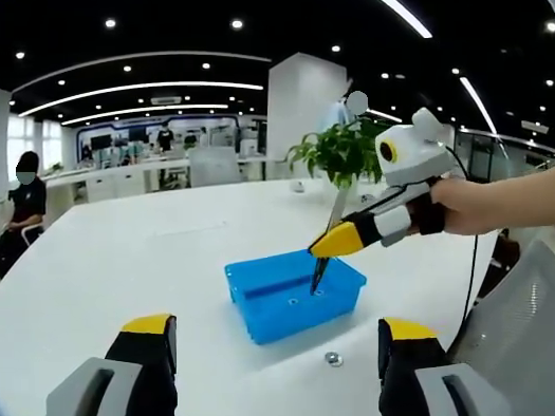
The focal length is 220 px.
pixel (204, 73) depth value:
3.88 m
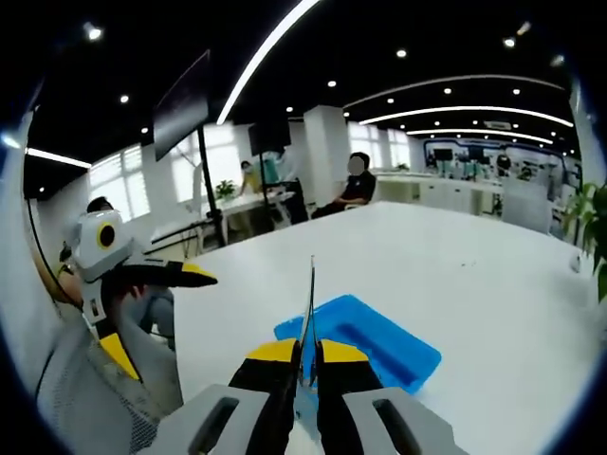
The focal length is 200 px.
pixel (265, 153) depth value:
1.77 m
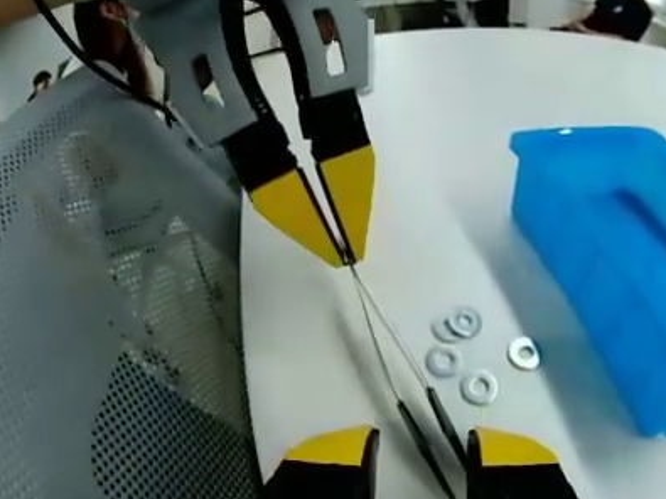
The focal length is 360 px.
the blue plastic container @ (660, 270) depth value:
0.14 m
